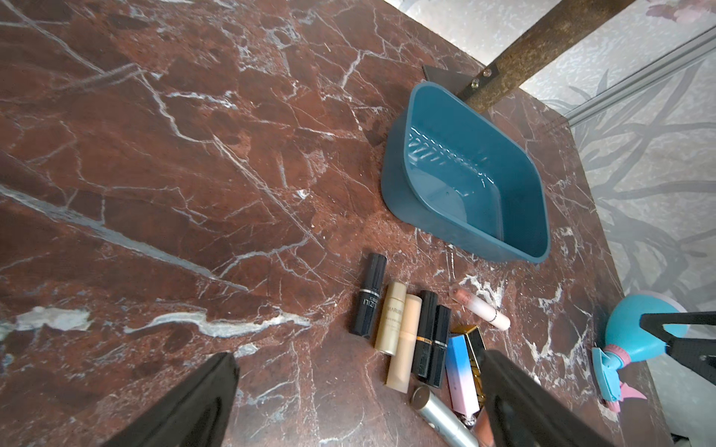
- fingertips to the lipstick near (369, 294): 143 millimeters
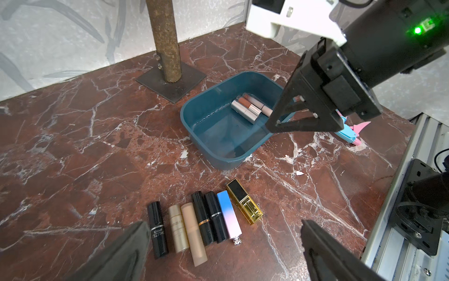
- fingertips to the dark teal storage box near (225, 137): 276 millimeters
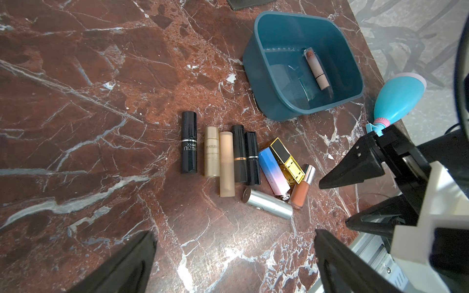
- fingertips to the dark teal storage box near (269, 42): 332 millimeters
